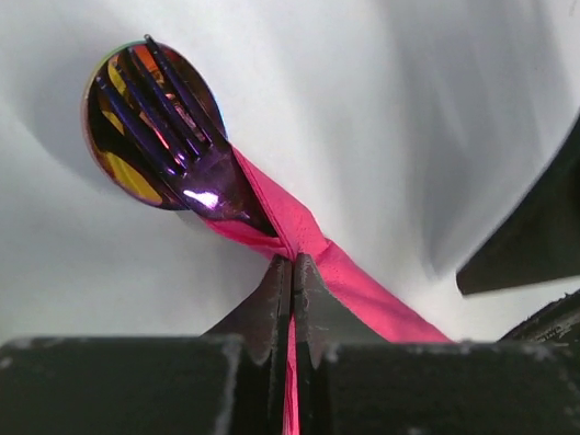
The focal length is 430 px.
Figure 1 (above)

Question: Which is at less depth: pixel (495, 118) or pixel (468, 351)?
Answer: pixel (468, 351)

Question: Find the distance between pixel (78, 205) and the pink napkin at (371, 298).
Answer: 12.1 centimeters

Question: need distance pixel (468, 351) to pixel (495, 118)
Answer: 20.7 centimeters

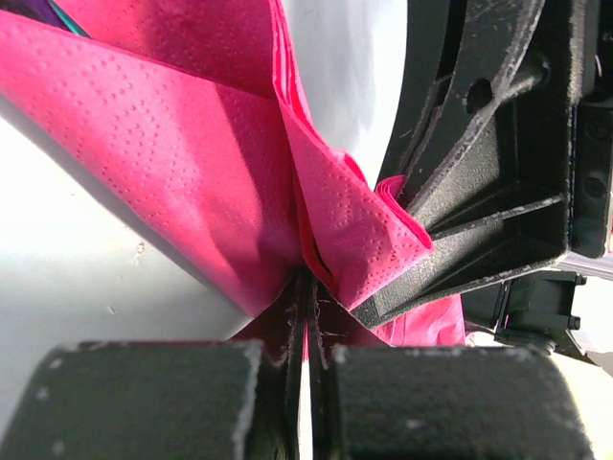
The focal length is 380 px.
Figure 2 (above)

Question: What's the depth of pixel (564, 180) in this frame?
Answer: 11.1 centimeters

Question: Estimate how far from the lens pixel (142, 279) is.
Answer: 9.4 centimeters

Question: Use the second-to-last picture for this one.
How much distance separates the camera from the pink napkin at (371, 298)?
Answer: 18.7 centimeters

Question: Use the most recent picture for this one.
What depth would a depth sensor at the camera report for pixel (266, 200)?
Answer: 11.0 centimeters

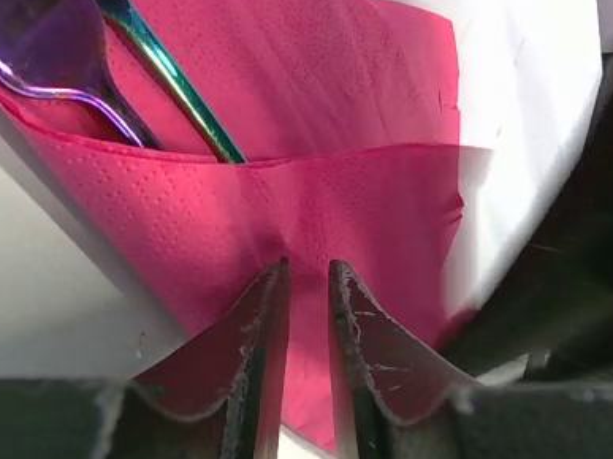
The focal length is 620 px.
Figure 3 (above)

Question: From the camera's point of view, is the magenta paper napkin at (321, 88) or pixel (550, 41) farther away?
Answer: pixel (550, 41)

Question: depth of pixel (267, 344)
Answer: 9.9 centimeters

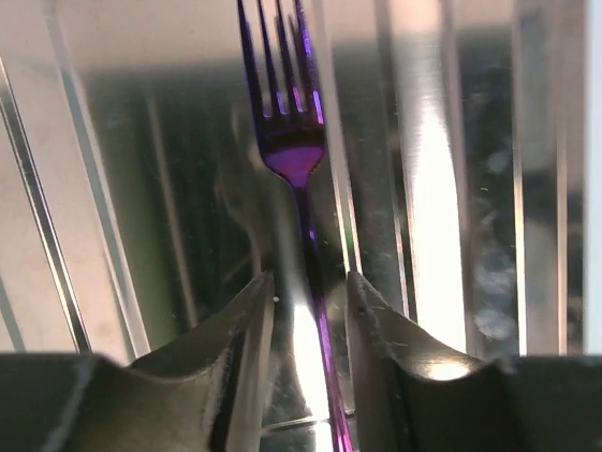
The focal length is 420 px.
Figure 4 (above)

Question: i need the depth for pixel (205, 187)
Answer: 15.3 centimeters

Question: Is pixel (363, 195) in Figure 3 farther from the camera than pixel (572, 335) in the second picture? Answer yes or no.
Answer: no

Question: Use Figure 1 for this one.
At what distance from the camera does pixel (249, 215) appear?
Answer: 14.7 centimeters

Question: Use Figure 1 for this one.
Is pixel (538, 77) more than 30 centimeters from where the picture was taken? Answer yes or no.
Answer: no

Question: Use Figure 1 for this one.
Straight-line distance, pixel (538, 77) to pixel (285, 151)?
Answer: 15.2 centimeters

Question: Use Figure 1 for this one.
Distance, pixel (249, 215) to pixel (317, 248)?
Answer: 3.6 centimeters

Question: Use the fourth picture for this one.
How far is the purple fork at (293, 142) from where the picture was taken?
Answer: 14.9 centimeters

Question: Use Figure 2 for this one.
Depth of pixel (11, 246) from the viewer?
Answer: 6.7 centimeters

